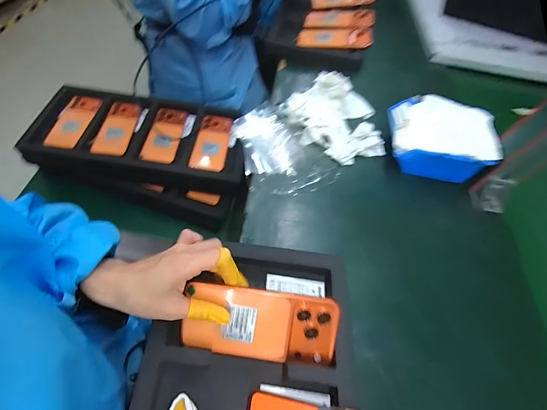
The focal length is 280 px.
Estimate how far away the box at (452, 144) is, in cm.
47.3
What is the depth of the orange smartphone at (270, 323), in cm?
30.0
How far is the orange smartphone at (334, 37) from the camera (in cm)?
67.5
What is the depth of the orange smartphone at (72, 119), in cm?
66.4
